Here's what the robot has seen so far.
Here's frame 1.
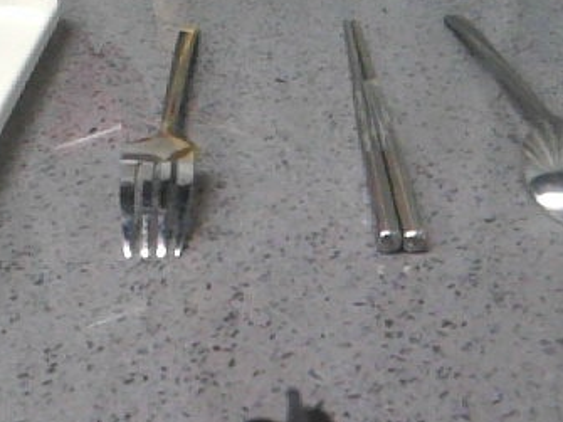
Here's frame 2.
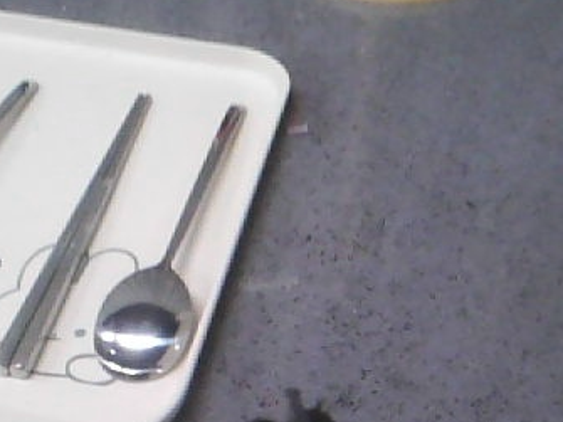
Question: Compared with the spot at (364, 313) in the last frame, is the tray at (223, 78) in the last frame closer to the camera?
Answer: Nope.

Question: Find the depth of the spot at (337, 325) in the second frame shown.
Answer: The spot at (337, 325) in the second frame shown appears at a camera distance of 0.332 m.

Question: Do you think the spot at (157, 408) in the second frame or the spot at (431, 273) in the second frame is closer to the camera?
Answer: The spot at (157, 408) in the second frame and the spot at (431, 273) in the second frame differ in depth, and the closer of them is the spot at (157, 408) in the second frame.

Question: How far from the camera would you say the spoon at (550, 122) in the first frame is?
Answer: From the lens, the spoon at (550, 122) in the first frame is about 0.307 m away.

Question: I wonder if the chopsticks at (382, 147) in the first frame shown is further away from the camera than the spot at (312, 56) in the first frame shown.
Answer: Nope.

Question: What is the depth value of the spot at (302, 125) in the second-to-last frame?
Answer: The range from the camera to the spot at (302, 125) in the second-to-last frame is 0.312 m.

